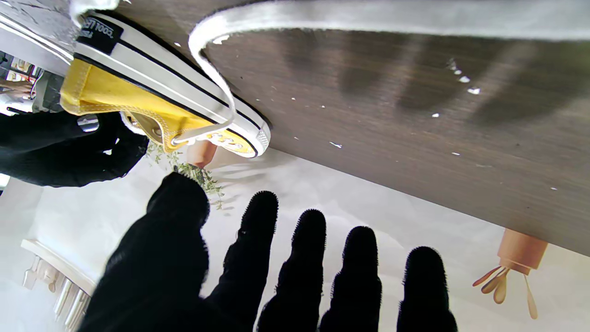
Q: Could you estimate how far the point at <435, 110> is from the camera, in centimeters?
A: Approximately 12.7 cm
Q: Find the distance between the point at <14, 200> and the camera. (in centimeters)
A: Approximately 80.2 cm
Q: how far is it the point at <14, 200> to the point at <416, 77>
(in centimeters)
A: Approximately 117.2 cm
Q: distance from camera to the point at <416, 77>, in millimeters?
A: Approximately 104 mm
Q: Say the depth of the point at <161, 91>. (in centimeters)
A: Approximately 18.0 cm
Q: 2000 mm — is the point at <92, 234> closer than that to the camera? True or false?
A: True
